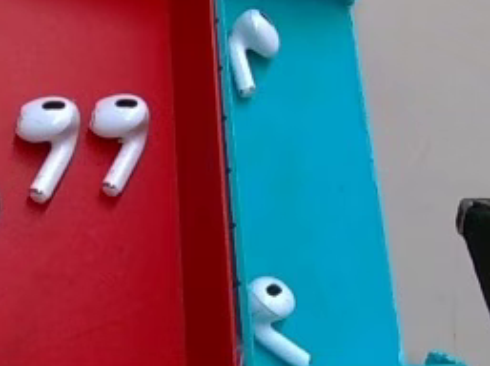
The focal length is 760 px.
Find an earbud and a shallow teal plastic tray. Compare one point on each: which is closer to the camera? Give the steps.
Earbud: at (48, 119), depth ≈ 21.6 cm
Shallow teal plastic tray: at (302, 183), depth ≈ 25.6 cm
Compare the depths: 21.6 < 25.6
Closer to the camera: earbud
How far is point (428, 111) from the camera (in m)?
0.292
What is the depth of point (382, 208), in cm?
26.6
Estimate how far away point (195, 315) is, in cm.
21.6
